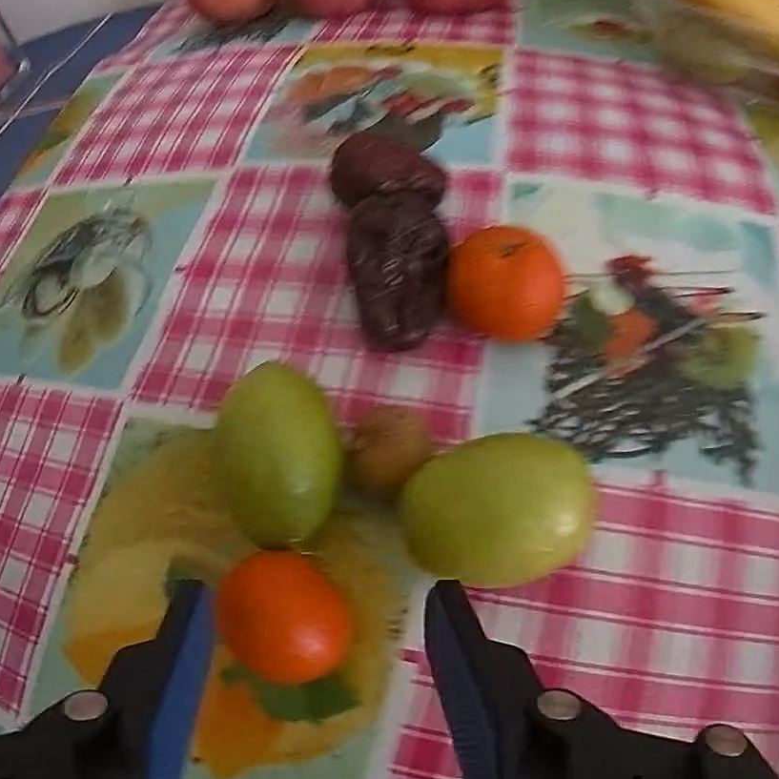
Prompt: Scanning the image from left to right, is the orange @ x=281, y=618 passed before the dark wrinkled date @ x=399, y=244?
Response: yes

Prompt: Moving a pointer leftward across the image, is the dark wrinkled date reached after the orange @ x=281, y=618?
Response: no

